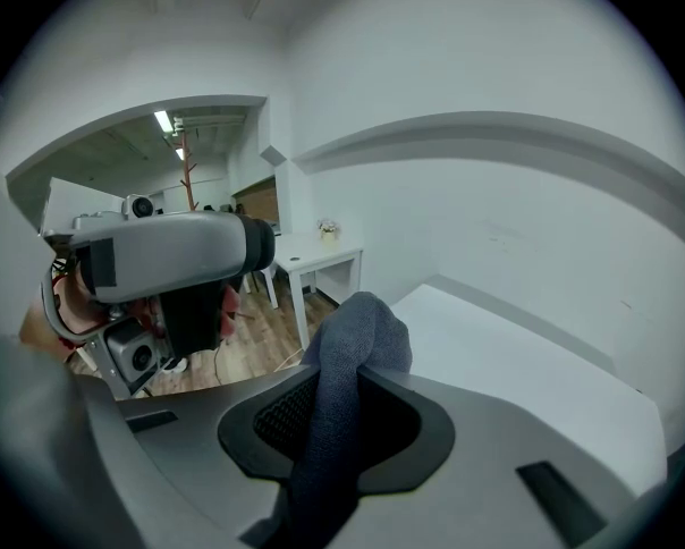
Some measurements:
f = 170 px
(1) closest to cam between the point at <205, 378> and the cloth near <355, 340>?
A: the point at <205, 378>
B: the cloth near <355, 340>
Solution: B
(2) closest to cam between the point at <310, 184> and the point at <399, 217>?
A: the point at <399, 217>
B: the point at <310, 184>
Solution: A
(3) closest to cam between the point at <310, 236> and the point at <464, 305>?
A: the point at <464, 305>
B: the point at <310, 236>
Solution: A
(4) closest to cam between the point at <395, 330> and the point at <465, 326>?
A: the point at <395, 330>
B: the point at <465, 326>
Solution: A
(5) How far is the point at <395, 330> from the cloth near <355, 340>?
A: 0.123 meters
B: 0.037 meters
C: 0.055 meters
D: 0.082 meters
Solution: B
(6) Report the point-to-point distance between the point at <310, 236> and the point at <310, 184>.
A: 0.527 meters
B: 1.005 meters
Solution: A
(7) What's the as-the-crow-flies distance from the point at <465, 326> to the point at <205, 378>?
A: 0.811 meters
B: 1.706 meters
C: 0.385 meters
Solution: B
